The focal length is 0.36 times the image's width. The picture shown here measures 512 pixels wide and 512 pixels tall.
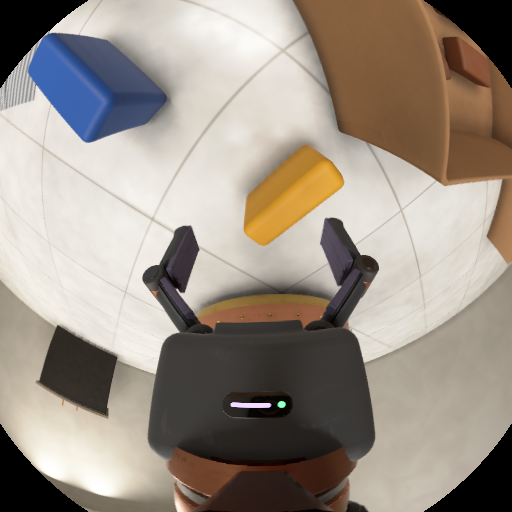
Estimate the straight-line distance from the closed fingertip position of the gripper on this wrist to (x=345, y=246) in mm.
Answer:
63

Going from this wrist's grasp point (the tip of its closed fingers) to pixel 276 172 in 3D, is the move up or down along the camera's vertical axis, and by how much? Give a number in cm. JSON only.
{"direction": "up", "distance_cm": 9.6}

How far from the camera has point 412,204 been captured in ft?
0.899

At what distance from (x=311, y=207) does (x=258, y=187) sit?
0.098 metres

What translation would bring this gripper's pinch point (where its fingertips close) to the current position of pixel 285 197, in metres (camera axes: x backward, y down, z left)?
(-0.046, -0.043, -0.029)

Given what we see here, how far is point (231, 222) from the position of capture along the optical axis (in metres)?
0.319

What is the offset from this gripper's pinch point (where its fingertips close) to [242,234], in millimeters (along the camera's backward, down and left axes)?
(-202, -23, 27)

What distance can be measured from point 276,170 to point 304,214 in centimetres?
8.7

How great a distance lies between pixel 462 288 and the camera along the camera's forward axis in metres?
0.565

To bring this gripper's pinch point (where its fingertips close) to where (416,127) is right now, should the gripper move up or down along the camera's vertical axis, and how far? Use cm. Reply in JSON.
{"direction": "up", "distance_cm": 6.9}

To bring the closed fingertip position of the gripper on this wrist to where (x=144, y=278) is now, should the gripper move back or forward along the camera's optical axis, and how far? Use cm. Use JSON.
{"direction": "back", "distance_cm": 4.4}

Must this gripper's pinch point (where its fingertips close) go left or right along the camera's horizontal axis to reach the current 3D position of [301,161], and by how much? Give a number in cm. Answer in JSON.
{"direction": "right", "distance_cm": 5.1}

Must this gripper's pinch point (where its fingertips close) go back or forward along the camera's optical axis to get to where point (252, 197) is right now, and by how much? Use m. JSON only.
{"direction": "forward", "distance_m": 0.113}

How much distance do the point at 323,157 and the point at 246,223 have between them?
0.114 metres

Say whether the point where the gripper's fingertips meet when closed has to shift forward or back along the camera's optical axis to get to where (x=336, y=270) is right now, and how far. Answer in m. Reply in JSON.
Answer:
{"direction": "back", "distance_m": 0.027}

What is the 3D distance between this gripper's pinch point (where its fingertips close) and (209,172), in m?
0.176

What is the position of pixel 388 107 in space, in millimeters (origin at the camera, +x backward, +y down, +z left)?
(-83, -116, -104)

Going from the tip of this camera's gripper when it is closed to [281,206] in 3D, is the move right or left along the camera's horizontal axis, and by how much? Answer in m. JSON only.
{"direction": "right", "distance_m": 0.025}

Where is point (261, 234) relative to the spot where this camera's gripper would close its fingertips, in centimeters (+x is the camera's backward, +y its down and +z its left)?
(-7.7, -0.8, -0.5)

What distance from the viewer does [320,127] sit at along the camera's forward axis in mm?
203
